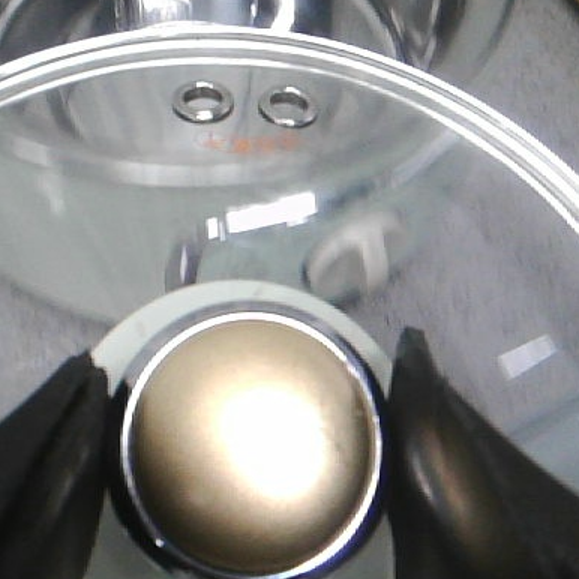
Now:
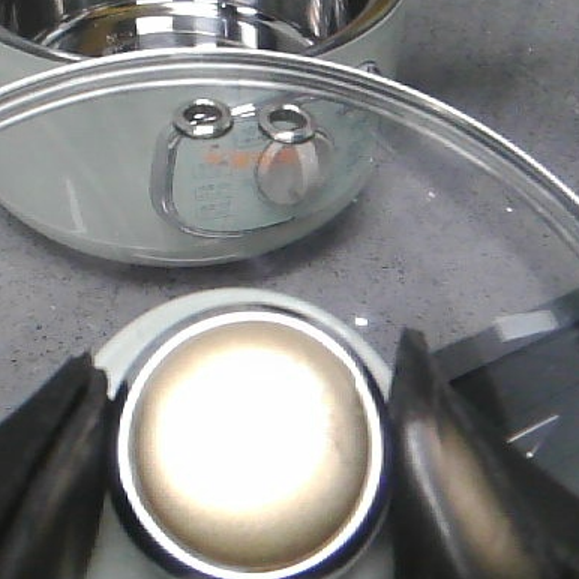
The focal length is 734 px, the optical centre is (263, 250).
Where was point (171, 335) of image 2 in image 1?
moved
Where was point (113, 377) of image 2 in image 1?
on the gripper
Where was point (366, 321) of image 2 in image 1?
hidden
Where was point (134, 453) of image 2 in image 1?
moved
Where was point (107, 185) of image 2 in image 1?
[101, 269]
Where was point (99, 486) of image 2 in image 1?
on the gripper
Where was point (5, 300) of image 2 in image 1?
out of view
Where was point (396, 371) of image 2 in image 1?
on the gripper
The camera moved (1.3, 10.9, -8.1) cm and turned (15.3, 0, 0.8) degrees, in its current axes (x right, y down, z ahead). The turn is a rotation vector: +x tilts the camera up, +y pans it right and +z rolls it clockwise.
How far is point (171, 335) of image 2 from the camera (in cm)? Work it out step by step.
Same point in image 1: it moved, so can't triangulate
Depth: about 11.4 cm
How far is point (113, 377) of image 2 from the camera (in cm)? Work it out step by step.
Same point in image 1: it moves with the camera, so can't triangulate
Depth: about 11.4 cm
